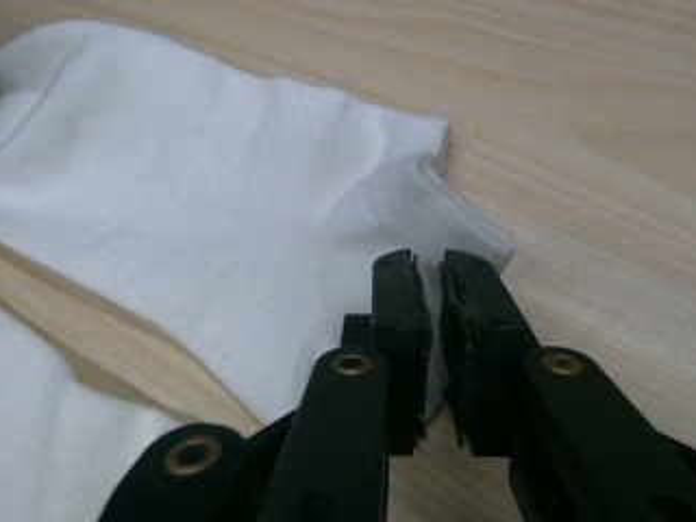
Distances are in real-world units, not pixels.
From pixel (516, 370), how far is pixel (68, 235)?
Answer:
13.3 cm
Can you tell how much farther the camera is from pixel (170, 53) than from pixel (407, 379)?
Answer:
8.3 cm
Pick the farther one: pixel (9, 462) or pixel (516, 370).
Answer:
Pixel (9, 462)
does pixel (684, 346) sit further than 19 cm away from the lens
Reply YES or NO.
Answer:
NO
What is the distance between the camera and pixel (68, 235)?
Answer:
14.5 cm
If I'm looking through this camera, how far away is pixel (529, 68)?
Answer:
14.3 cm
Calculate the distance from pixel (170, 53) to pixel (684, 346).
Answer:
17.0 cm
